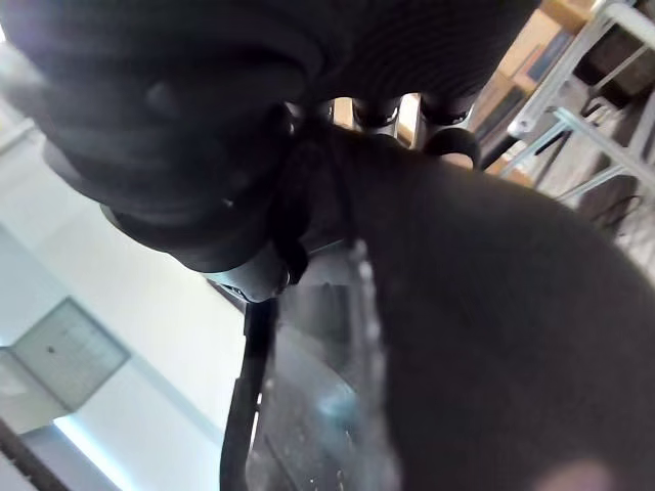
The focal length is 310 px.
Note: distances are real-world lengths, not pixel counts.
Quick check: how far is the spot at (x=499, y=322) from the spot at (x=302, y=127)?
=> Approx. 7.2 centimeters.
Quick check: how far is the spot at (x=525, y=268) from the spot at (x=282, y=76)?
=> Approx. 7.4 centimeters.
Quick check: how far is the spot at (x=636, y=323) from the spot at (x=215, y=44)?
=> Approx. 11.1 centimeters.
